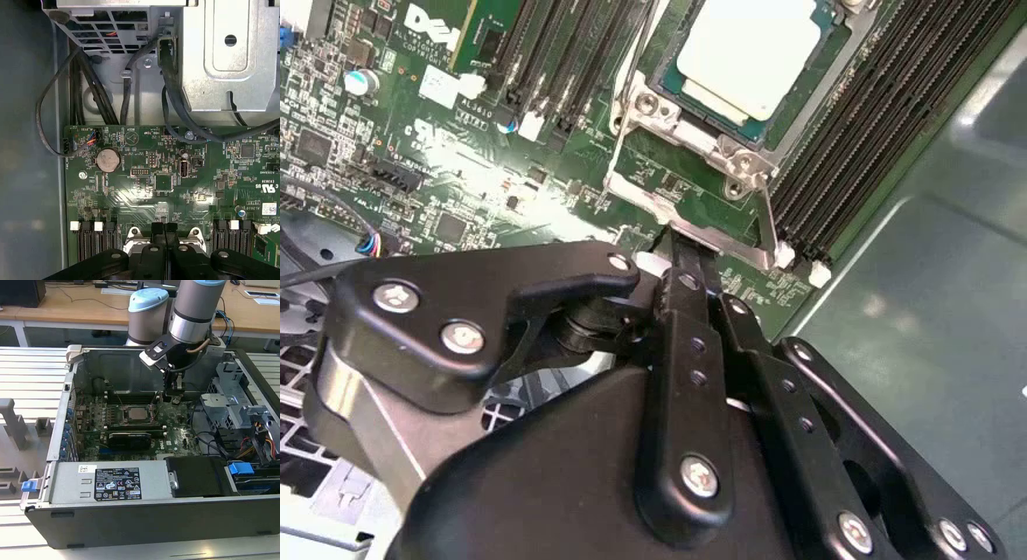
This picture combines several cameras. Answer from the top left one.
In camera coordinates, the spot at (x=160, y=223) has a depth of 14.8 cm.
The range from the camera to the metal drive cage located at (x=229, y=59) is 11.5 cm.
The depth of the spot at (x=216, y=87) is 11.7 cm.
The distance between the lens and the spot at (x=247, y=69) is 11.5 cm.
